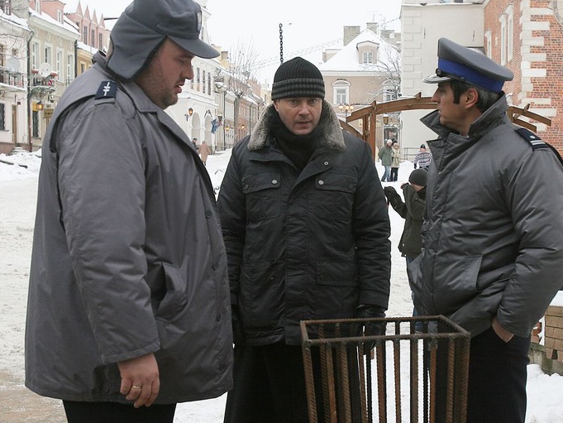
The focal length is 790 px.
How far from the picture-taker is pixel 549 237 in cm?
273

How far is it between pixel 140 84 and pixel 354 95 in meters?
67.0

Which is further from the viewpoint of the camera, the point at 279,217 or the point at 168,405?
the point at 279,217

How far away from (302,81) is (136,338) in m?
1.63

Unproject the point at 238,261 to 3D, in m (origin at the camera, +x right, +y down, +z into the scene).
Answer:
(-0.19, 0.23, 3.59)

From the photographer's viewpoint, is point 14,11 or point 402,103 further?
point 14,11

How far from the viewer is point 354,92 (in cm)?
6866

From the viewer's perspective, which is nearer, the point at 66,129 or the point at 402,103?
the point at 66,129

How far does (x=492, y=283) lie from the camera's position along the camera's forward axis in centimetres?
289

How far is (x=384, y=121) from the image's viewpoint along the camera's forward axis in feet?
190

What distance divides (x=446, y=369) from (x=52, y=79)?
153 ft

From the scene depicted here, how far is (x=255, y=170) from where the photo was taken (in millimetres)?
3526

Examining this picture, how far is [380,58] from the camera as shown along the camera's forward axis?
6924 centimetres

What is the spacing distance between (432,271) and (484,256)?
24cm

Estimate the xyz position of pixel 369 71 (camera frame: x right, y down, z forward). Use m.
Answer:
(7.56, -11.94, 67.38)

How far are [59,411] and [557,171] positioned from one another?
362 cm

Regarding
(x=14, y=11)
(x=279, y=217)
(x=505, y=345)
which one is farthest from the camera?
(x=14, y=11)

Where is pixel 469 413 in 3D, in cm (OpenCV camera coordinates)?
(70, 76, 294)

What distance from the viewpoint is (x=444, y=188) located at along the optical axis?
10.0 feet

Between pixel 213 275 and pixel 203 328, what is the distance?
17 cm

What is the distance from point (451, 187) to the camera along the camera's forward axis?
9.86 ft

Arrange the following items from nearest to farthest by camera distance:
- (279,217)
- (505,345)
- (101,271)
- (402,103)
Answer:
(101,271)
(505,345)
(279,217)
(402,103)

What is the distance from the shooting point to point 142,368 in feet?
7.27
